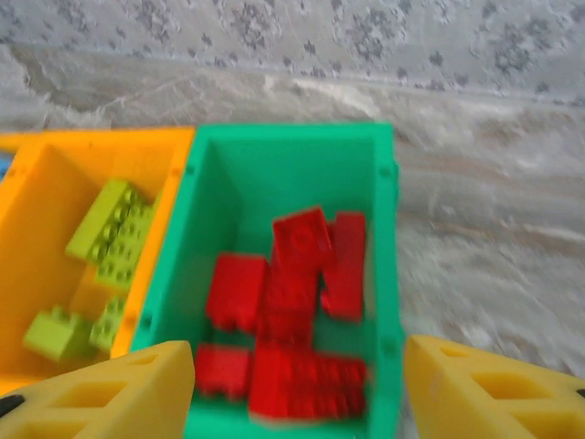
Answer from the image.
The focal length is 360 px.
the green plastic bin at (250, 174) ahead of fingertips along the gripper's pointing direction	161 mm
the lime green lego at (58, 336) approach depth from the jaw tips	101 mm
pre-approach gripper alignment for the red lego at (222, 366)	left: 40 mm, down: 86 mm
the red lego at (222, 366) distance along gripper axis	75 mm
end effector lateral offset to the green plastic bin	left: 29 mm
the lime green lego at (58, 336) lateral displacement from the fingertips	left: 149 mm
